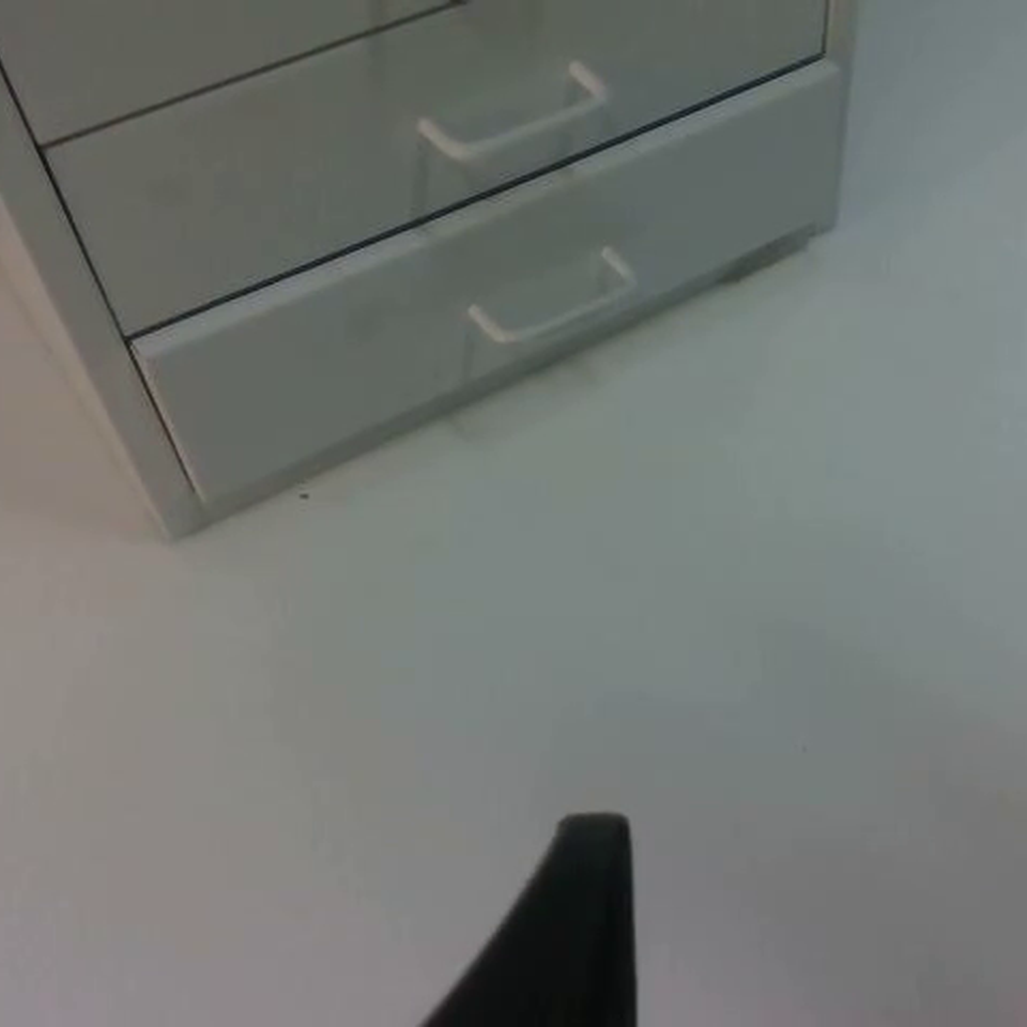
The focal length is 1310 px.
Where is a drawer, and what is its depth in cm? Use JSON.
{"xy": [319, 358], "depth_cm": 50.6}
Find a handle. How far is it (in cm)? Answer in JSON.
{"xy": [467, 150], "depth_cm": 47.8}
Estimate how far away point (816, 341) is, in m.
0.60
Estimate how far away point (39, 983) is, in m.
0.41
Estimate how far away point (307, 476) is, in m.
0.55
